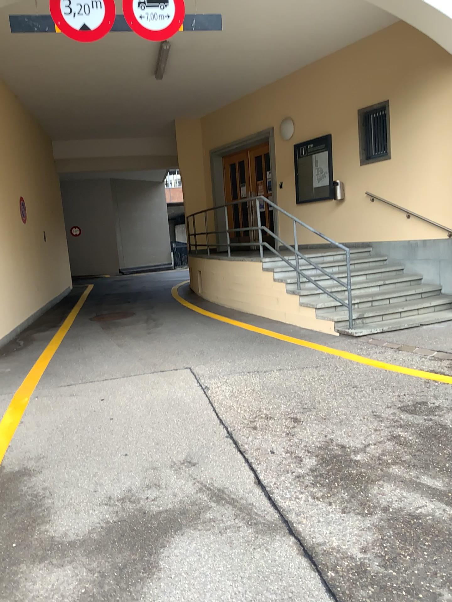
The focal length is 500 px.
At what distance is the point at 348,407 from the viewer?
4.02 meters

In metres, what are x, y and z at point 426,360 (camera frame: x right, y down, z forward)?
(2.00, 0.65, 4.97)

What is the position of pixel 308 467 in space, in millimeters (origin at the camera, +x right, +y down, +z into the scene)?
(517, 1077, 3104)

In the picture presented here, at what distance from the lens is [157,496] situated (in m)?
2.93

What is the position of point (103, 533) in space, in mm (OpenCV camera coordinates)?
(-636, 1256, 2623)

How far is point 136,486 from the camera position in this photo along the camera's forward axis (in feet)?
9.99

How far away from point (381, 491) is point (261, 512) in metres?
0.69

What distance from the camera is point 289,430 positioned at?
3.66 m

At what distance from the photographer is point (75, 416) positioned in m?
4.19

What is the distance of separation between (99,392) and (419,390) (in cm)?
288

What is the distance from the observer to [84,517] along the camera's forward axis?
278cm

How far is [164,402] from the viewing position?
4398 millimetres

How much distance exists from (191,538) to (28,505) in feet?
3.49

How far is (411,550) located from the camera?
2312mm

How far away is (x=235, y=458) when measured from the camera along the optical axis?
10.8 feet
